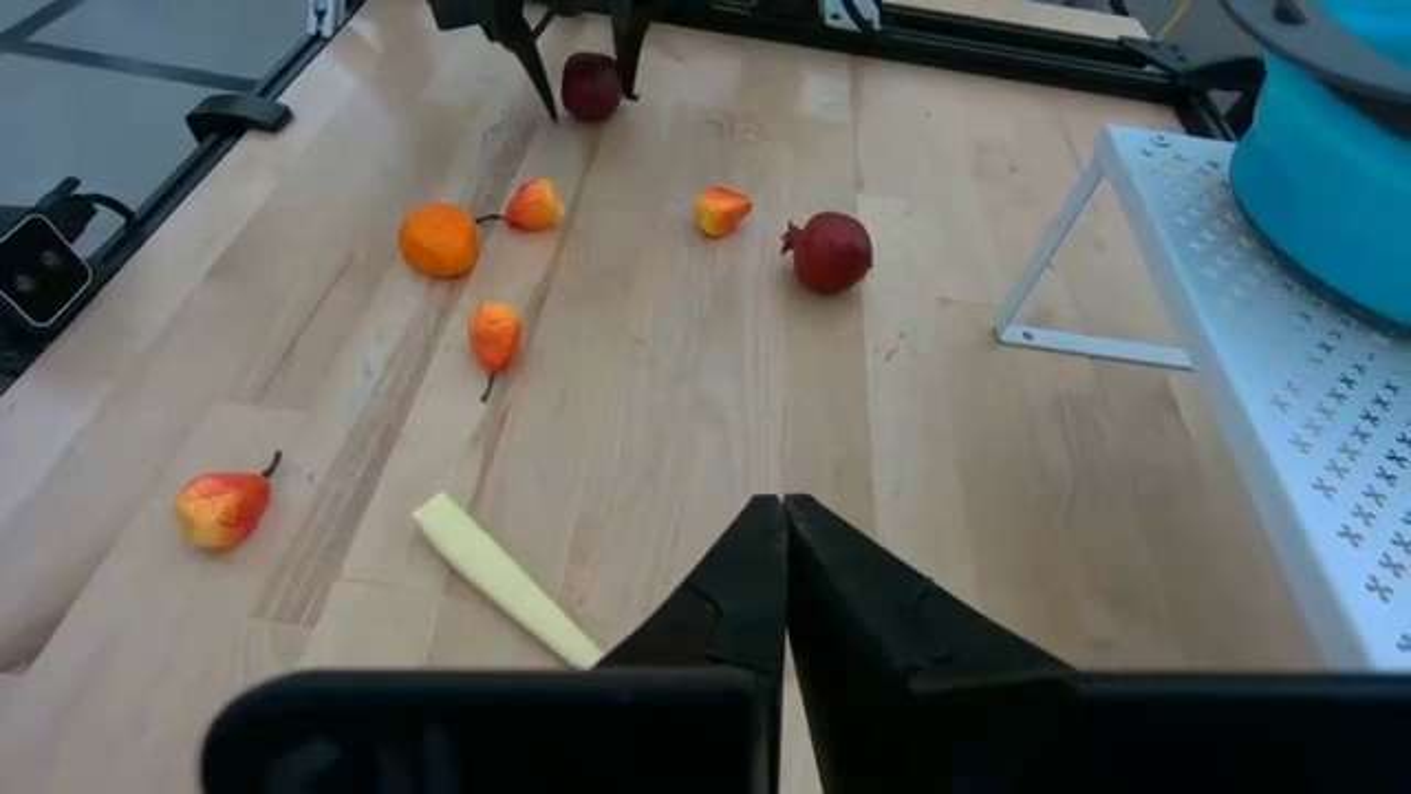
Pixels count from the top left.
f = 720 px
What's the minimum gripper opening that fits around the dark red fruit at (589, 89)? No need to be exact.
About 4 cm.

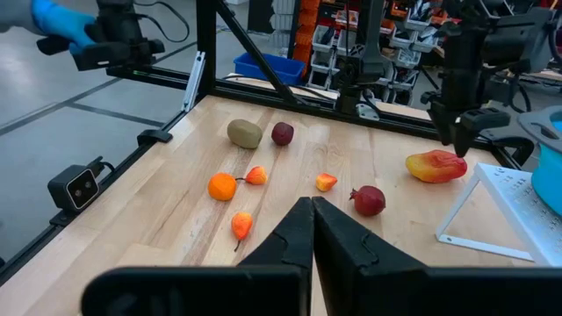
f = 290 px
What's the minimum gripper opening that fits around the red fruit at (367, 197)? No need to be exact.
About 4 cm.

